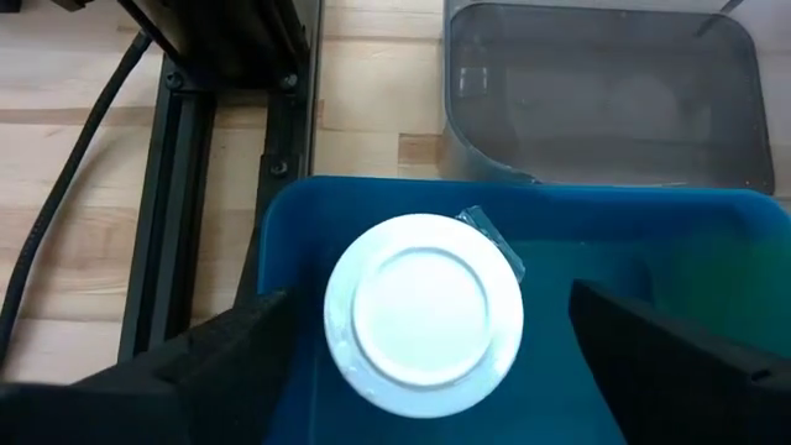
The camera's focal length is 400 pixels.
Which way should the gripper drift, right or left, to bump into the blue bin at (685, 249)?
Options: right | left
Answer:
right
Which side edge, right or left, could the blue bin at (685, 249) reach with the shorter sideways trip?
Options: right | left
Answer:
right
